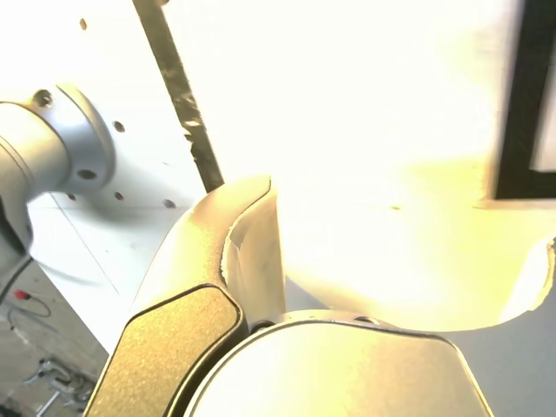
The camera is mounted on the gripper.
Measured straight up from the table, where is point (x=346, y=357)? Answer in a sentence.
It's 15.7 centimeters up.
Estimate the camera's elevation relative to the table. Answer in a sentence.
The camera is at 19.0 centimeters.
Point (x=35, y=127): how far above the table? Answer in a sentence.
It's 3.1 centimeters up.
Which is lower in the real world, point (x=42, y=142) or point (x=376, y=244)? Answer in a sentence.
Point (x=376, y=244) is lower.
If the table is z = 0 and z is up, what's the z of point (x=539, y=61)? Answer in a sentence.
Its height is 0.0 centimeters.
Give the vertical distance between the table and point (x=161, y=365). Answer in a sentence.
Its height is 16.5 centimeters.
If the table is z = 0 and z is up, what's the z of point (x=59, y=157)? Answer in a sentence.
It's 2.9 centimeters up.
